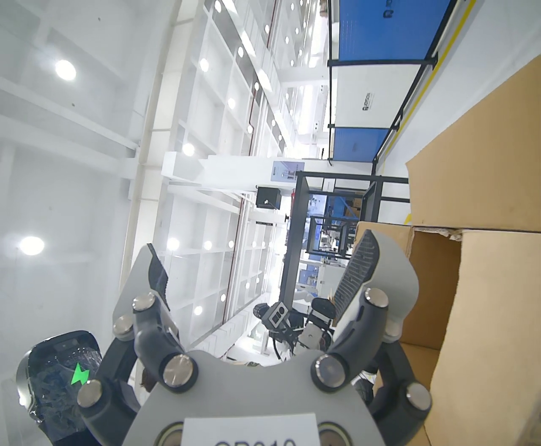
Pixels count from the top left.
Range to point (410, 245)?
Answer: Roughly 37.2 cm from the viewpoint.
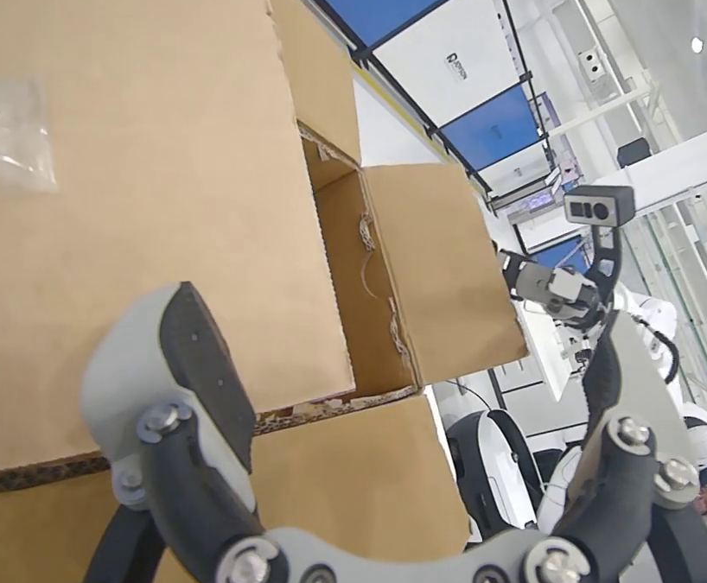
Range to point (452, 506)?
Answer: Roughly 32.3 cm from the viewpoint.
